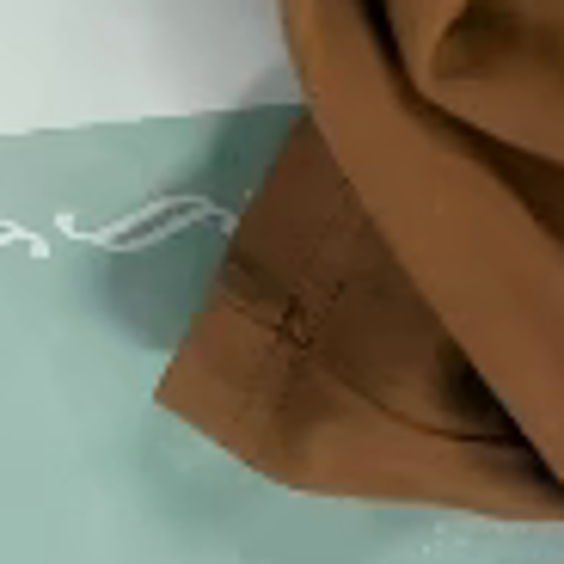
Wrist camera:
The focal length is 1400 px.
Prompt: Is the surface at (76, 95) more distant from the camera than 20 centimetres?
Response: yes

